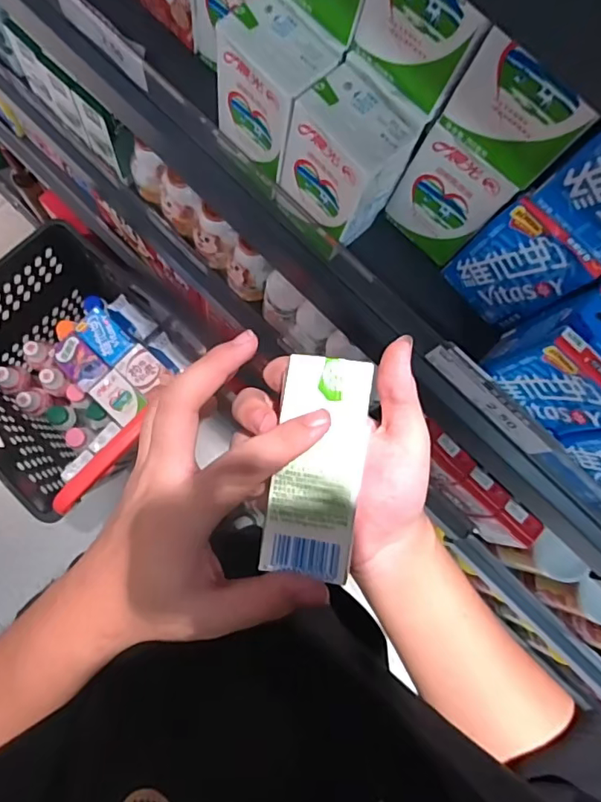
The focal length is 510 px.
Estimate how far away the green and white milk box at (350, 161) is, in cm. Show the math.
Edge pixels: (392, 89), (294, 201)
True size ≈ 9.8 cm
Apparent size = √((392 - 294)² + (201 - 89)²) = 149 px
Depth = focal length × true size / apparent size = 510 × 9.8 / 149 = 33.5 cm
